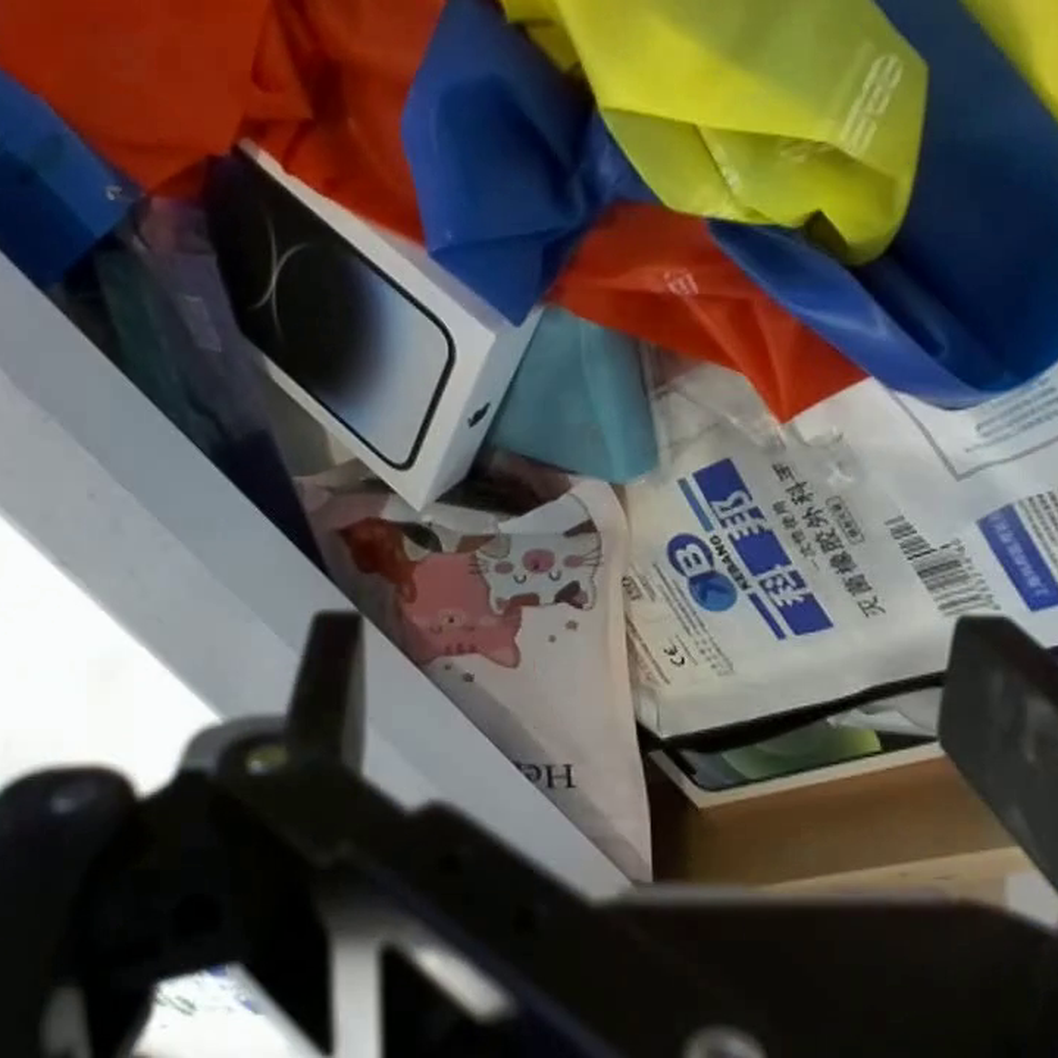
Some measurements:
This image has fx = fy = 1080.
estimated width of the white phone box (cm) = 12.7
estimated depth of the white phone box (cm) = 39.0
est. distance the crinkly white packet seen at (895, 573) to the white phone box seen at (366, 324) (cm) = 21.0
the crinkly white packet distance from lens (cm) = 38.7
